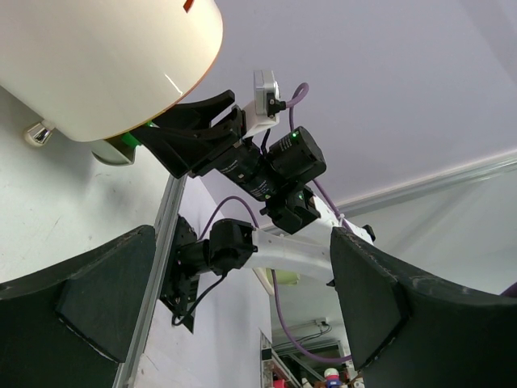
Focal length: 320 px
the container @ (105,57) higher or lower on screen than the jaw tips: higher
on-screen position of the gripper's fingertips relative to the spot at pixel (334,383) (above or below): above
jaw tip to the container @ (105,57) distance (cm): 22.3
